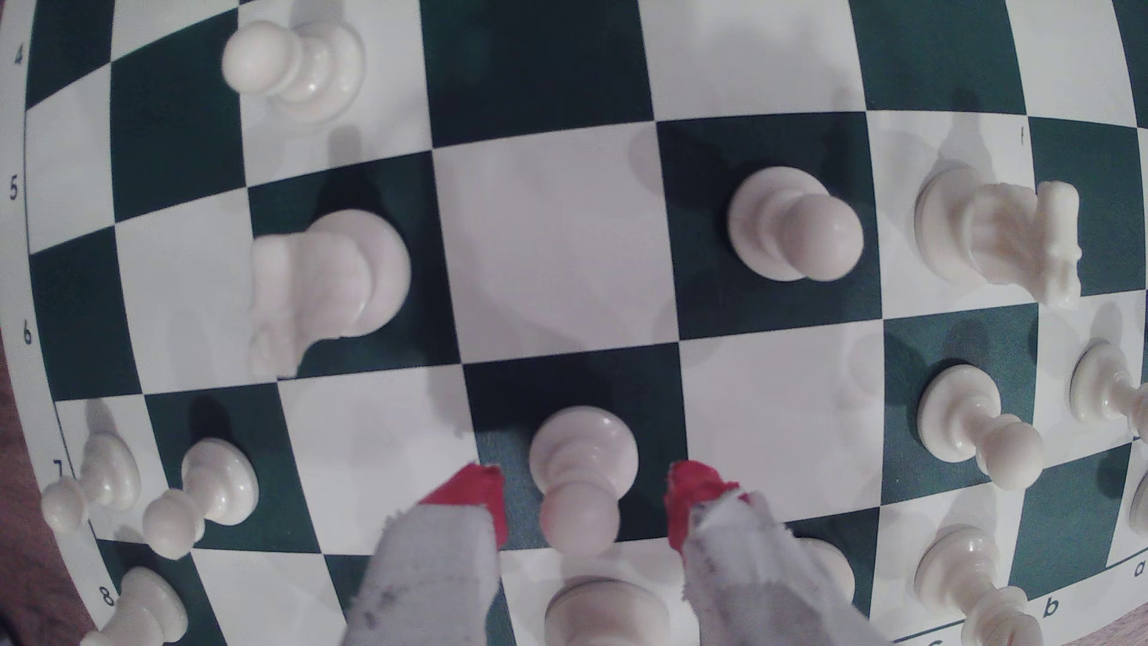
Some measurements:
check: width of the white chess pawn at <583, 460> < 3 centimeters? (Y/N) Y
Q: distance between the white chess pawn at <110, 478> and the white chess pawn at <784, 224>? 14.4 centimeters
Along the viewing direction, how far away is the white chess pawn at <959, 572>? 12.5 centimeters
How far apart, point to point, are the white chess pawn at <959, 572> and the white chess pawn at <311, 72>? 15.0 centimeters
